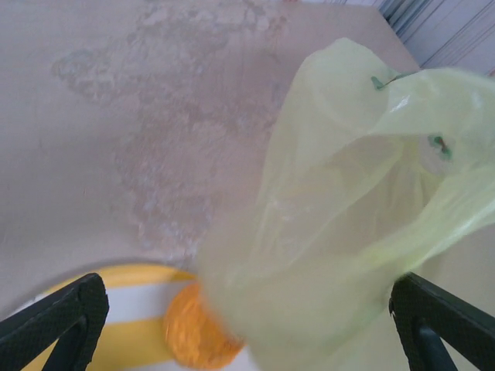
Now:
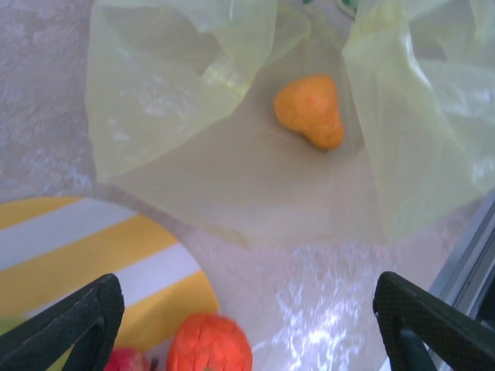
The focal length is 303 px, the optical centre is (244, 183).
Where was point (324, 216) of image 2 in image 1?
[389, 358]
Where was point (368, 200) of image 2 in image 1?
hidden
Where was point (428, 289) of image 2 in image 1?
out of view
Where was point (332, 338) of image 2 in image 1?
out of view
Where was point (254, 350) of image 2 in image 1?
out of view
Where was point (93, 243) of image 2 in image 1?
hidden
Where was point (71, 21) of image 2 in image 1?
[223, 119]
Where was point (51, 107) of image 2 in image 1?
[191, 187]
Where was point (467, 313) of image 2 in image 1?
out of view
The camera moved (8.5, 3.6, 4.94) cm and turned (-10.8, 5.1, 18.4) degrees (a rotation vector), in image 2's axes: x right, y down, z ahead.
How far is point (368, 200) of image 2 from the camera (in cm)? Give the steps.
Same point in image 1: hidden, so can't triangulate
Depth ≈ 33.4 cm
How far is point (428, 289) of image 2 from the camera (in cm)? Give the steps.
Same point in image 1: out of view, so can't triangulate
Depth ≈ 31.3 cm
